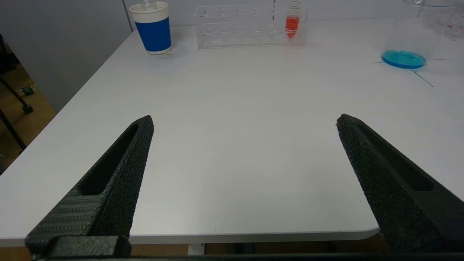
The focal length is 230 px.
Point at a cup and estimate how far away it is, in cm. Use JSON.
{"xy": [150, 19], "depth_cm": 46.7}
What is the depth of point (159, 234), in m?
0.220
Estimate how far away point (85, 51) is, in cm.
76.9
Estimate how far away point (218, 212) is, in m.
0.233
